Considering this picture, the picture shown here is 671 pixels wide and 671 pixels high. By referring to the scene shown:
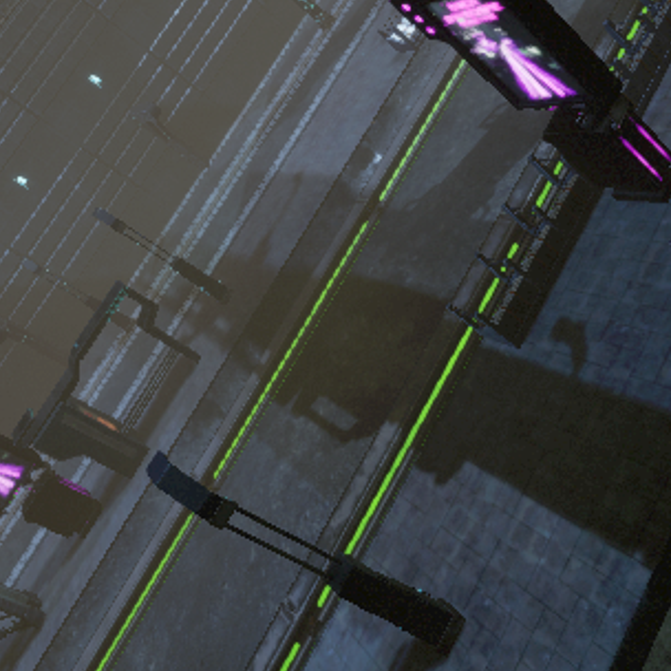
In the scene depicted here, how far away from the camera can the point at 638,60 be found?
1445 centimetres

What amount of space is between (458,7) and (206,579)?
1601 centimetres

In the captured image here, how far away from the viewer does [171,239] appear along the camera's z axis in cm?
3421

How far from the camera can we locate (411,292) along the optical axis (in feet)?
64.5

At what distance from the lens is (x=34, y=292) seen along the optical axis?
110ft

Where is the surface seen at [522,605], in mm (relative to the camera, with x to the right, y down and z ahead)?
(2743, 3903, 12081)

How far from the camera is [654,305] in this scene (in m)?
12.6

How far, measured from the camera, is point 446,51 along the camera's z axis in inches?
916

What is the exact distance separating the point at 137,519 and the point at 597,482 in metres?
15.5

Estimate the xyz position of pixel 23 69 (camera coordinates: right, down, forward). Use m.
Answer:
(-14.91, -12.65, 30.68)

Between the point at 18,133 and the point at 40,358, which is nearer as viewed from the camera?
the point at 18,133

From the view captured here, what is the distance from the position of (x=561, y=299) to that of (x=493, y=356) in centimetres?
176

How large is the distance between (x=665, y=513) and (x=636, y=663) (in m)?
1.95

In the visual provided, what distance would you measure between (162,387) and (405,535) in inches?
552

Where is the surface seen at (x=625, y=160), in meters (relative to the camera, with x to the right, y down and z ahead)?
(5.07, -3.19, 12.59)

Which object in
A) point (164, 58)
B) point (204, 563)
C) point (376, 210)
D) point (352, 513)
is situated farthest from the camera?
point (164, 58)

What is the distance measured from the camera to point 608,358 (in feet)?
42.2

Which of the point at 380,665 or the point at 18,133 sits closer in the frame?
the point at 380,665

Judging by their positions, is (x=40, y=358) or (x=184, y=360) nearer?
(x=184, y=360)

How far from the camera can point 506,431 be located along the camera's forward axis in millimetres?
13758

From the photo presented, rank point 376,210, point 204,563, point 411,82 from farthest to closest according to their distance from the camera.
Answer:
1. point 411,82
2. point 376,210
3. point 204,563

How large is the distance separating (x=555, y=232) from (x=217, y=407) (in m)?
12.9

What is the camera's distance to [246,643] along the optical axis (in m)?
18.0
